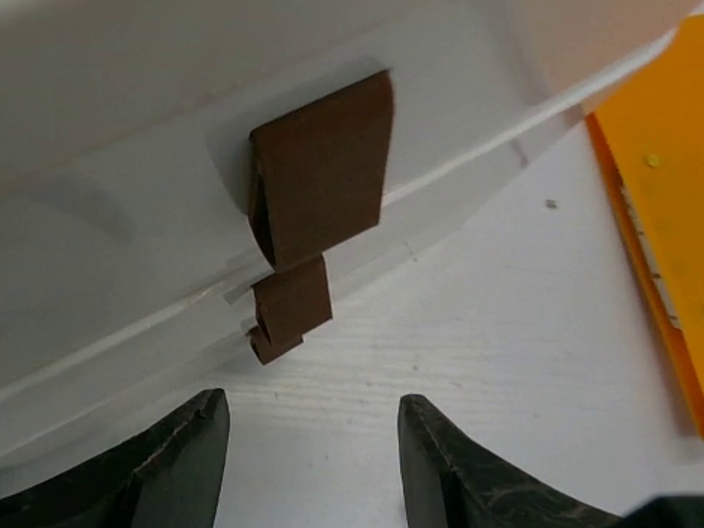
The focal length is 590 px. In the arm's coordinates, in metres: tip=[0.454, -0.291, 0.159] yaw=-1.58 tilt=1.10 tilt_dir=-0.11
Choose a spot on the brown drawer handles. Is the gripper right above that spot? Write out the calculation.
Brown drawer handles: at (321, 169)
Going straight down, the gripper lands at: (264, 431)
Offset right in the picture ≈ -0.007 m (measured parallel to the ground, though from here the point appears right of the landing spot)
Offset up in the picture ≈ 0.037 m
Picture right, in the arm's axes = (cos(yaw), sin(yaw)) = (cos(-1.58), sin(-1.58)) = (-0.009, -1.000)
Picture up, in the arm's axes = (-sin(yaw), cos(yaw)) = (1.000, -0.009)
Move = offset right · picture right + offset up · picture up = -0.007 · (-0.009, -1.000) + 0.037 · (1.000, -0.009) = (0.037, 0.007) m
Goal = tip + move = (0.454, -0.291) + (0.037, 0.007) = (0.491, -0.284) m
Length of the move = √(0.037² + 0.007²) = 0.038 m
Lined up (within 0.02 m)? 0.038 ≥ 0.02, so no
